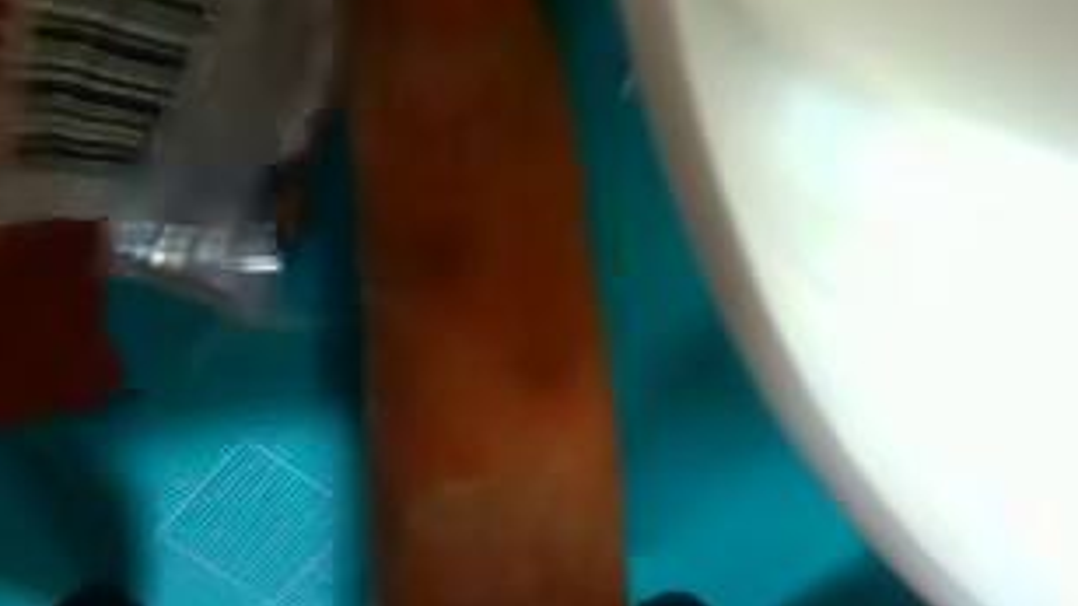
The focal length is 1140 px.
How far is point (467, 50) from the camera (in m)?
0.073
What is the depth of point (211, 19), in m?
0.079
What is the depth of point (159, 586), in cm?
9.9
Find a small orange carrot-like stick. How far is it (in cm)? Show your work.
Position in the image: (477, 310)
Edge pixels: (368, 377), (606, 371)
Span in pixels = √((606 − 368)² + (377 − 371)²) = 238 px
True span ≈ 1.6 cm
Depth = focal length × true span ÷ span in pixels = 1140 × 1.6 ÷ 238 = 7.7 cm
